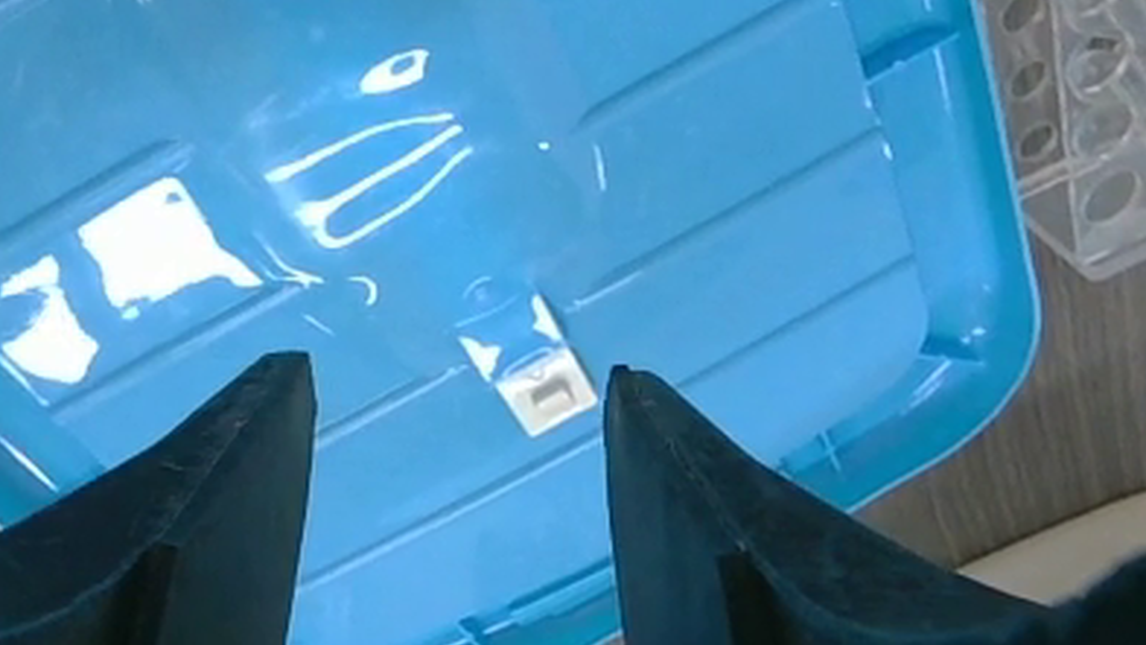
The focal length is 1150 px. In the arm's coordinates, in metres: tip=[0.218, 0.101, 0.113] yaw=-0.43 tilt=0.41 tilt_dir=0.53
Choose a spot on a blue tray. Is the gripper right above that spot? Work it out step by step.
Blue tray: at (575, 27)
Where the gripper would land: (344, 98)
Gap right in the image ≈ 0.047 m
Gap up in the image ≈ 0.012 m
Image right, in the arm's axes = (cos(yaw), sin(yaw)) = (cos(-0.43), sin(-0.43)) = (0.909, -0.417)
Image up, in the arm's axes = (-sin(yaw), cos(yaw)) = (0.417, 0.909)
Move = gap right * image right + gap up * image up = 0.047 * (0.909, -0.417) + 0.012 * (0.417, 0.909) = (0.048, -0.009) m
Goal = tip + move = (0.218, 0.101) + (0.048, -0.009) = (0.266, 0.092) m
Distance to move = sqrt(0.048^2 + (-0.009)^2) = 0.049 m
Lined up (within 0.02 m)? 0.049 >= 0.02, so no
